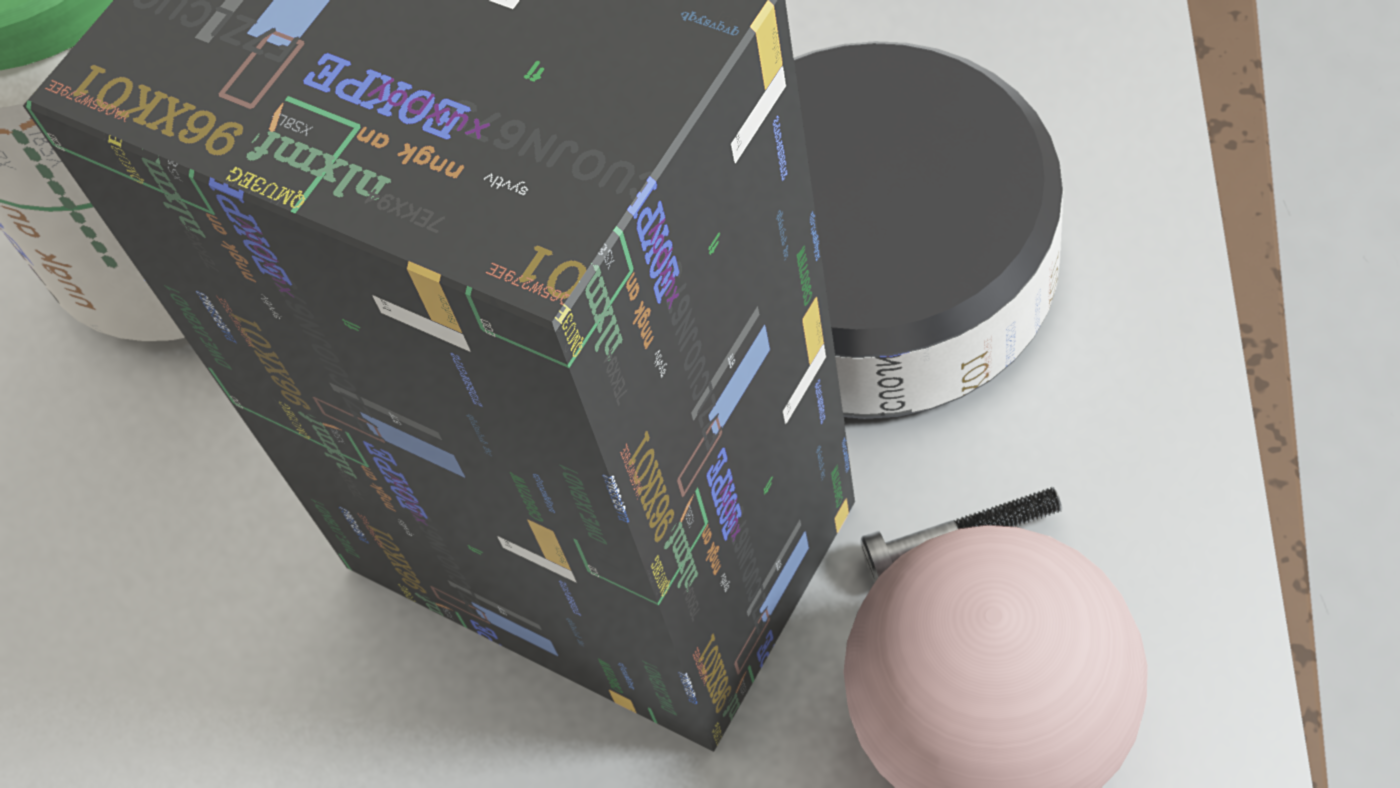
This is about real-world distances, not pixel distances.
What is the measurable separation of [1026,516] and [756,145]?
0.143m

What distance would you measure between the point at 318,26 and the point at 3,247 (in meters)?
0.236

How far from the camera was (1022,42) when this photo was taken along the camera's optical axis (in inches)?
18.43

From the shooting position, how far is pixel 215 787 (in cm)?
39.7

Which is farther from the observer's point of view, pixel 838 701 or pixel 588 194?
pixel 838 701

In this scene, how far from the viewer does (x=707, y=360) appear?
29.8 centimetres

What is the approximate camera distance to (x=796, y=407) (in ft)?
1.141

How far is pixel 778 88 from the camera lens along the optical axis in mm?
282

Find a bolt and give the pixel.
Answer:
(995, 515)

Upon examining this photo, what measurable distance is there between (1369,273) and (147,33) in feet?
4.656

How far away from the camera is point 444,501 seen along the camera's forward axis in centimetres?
33.6

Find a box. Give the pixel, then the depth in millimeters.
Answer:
(500,303), 248 millimeters

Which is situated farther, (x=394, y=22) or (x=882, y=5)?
(x=882, y=5)

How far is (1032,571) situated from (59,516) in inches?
9.07

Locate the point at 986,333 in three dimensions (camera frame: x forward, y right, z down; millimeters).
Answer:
(398, 61, -13)

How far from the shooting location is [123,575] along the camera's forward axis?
0.426m

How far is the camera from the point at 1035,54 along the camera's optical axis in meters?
0.466

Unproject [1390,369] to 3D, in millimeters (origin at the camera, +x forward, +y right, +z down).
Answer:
(1503, 552, -20)
